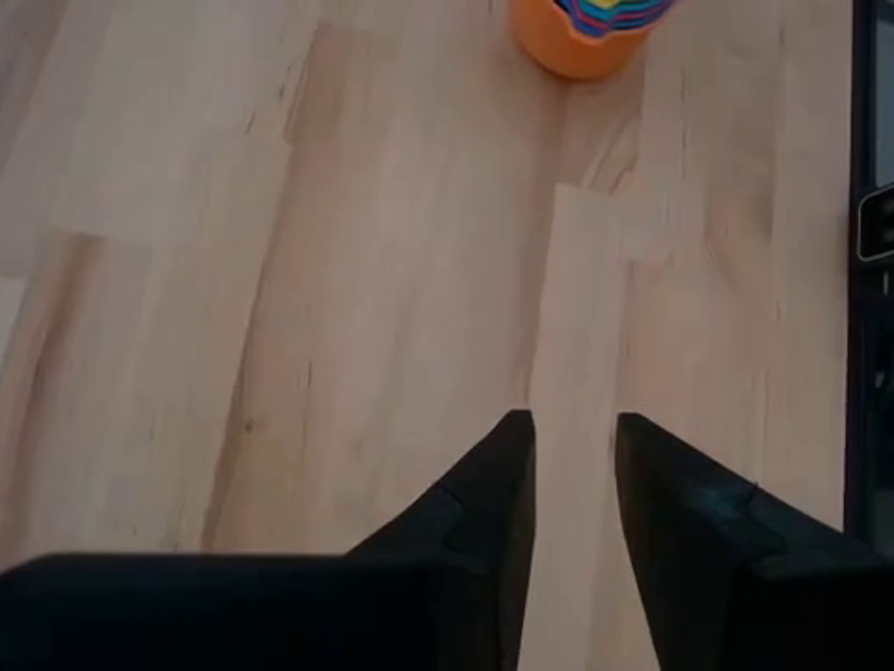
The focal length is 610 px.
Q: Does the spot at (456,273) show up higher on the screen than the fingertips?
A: Yes.
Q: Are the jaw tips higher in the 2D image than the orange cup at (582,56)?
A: No.
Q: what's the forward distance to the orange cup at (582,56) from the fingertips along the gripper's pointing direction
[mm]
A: 255 millimeters.
